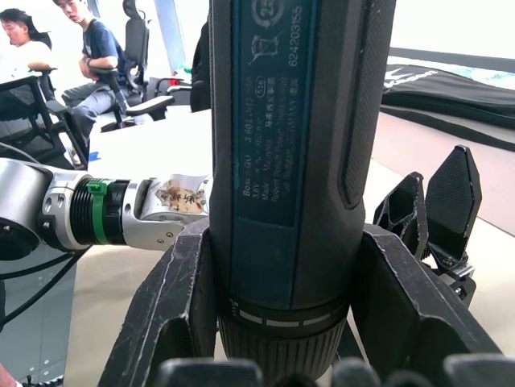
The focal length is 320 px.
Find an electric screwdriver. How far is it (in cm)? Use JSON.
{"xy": [299, 64], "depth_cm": 5.7}
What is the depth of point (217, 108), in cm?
6.4
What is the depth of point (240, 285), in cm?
7.4
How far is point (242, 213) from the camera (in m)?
0.07
